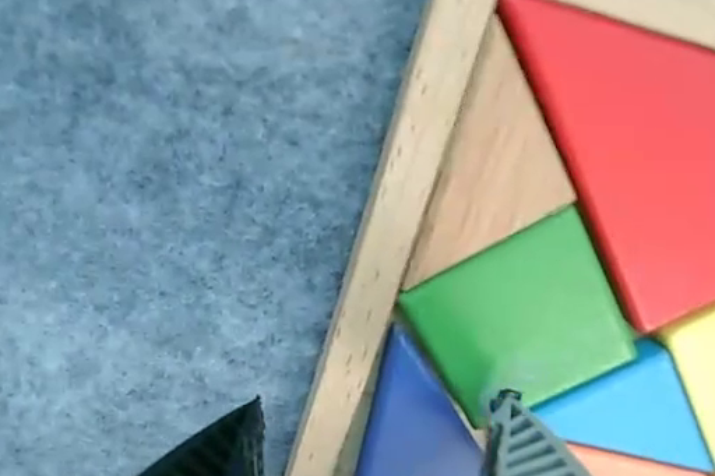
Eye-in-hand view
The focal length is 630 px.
Q: As the camera sees it, on which side, left or right, is the red triangle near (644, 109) free to be touched without a sideways swipe also catching the green square?
A: Right.
Q: Compared with the red triangle, does the green square have more room between it and the photo's bottom edge?
A: No.
Q: For someone standing behind the camera and facing the same way, is the green square to their left or right of the red triangle?
A: Left.
